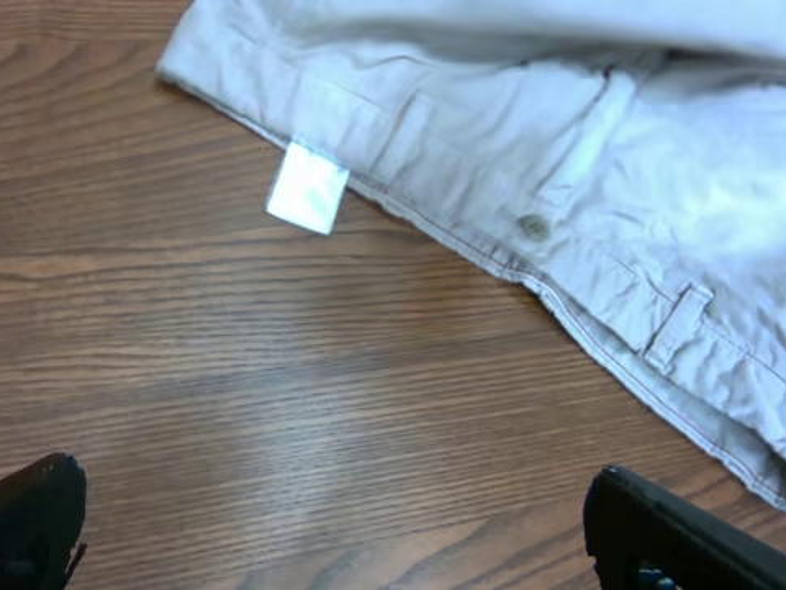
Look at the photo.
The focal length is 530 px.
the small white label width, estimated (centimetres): 4
